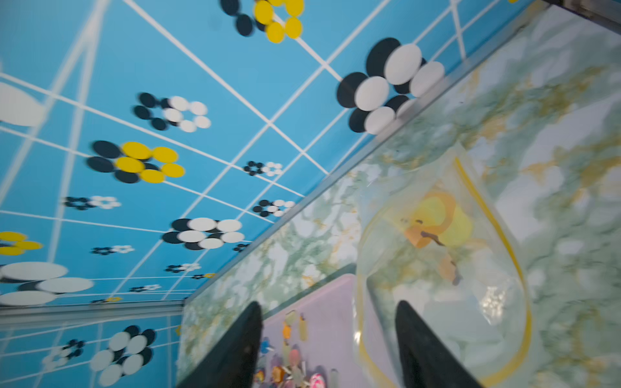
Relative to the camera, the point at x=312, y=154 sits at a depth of 42.6 cm.
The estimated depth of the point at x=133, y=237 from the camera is 48.0 cm.
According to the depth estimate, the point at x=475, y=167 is 26.8 cm from the camera.
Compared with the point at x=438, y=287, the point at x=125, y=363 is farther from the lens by 39.4 cm.
